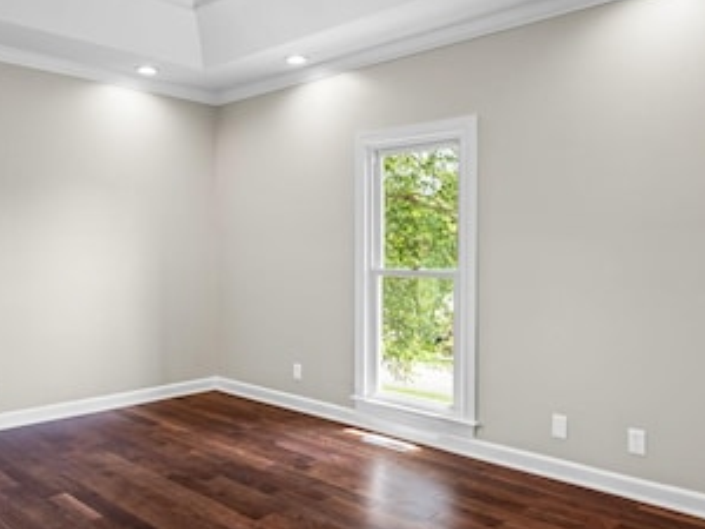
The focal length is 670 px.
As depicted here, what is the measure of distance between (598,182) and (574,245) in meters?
0.36

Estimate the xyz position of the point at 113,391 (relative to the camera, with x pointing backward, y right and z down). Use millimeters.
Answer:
(-5120, -1885, 989)

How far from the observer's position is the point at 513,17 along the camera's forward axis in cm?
399

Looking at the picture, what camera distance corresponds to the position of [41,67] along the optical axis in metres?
4.58

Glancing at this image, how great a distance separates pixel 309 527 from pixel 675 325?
79.7 inches

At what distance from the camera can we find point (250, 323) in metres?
5.60

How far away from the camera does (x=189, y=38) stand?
478cm

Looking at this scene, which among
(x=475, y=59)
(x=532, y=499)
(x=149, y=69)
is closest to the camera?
(x=532, y=499)

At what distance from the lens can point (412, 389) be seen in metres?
4.68

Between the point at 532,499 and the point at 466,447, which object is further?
the point at 466,447

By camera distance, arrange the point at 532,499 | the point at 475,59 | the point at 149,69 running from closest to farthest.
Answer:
the point at 532,499
the point at 475,59
the point at 149,69

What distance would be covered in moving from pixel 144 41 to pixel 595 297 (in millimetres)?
3358

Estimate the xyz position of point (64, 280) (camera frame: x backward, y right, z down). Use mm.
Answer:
(-4789, -2149, 119)

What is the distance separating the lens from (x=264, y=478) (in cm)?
372

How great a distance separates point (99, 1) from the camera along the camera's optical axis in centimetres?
413

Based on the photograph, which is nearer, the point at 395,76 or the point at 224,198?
the point at 395,76

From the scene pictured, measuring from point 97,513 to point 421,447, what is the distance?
2.06 metres

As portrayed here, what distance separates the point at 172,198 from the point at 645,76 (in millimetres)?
3596

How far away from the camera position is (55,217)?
4723 mm

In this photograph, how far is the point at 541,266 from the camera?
12.9 feet

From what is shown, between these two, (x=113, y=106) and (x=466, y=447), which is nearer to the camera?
(x=466, y=447)

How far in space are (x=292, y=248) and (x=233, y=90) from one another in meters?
1.51

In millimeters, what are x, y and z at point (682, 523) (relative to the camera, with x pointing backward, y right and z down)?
(-3330, 1503, 1190)
